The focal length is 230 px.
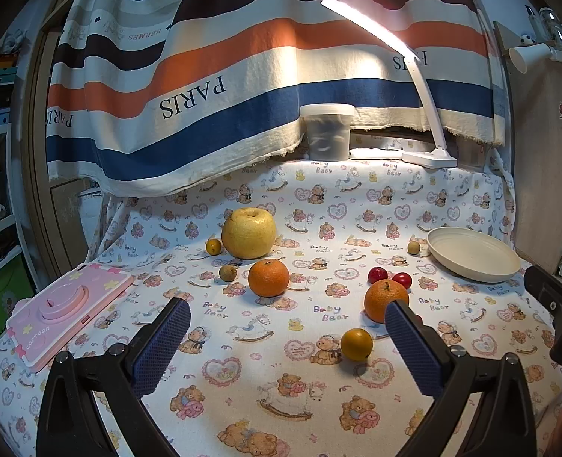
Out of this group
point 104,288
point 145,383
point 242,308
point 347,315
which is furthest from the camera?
point 104,288

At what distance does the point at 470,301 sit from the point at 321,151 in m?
0.348

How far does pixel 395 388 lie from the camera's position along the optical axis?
13.7 centimetres

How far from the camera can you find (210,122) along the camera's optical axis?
0.348 m

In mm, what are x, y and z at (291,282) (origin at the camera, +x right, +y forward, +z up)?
(14, 303, -72)

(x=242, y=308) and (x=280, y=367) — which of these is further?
(x=242, y=308)

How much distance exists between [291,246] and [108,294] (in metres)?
0.320

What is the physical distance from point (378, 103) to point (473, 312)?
1.338 ft

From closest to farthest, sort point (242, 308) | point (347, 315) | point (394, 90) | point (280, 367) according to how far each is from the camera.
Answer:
1. point (280, 367)
2. point (347, 315)
3. point (242, 308)
4. point (394, 90)

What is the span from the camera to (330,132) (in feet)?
1.262

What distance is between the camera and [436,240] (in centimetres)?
36.4

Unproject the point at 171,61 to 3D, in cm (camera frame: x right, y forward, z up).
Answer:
(-18.9, 28.4, 28.7)

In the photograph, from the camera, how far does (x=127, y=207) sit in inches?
16.98

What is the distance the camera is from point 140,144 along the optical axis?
0.342 m

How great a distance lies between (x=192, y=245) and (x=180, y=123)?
0.765ft

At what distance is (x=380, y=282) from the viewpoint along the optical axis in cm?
22.6

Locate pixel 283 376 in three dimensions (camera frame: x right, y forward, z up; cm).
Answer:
(0.2, 16.5, -12.4)

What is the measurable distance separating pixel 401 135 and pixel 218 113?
1.345 feet

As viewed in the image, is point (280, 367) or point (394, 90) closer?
point (280, 367)

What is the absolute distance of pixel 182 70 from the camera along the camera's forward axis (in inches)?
11.95

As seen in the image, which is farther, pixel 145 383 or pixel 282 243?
pixel 282 243

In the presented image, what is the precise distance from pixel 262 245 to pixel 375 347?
0.223m

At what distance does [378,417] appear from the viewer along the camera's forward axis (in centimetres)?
11.6
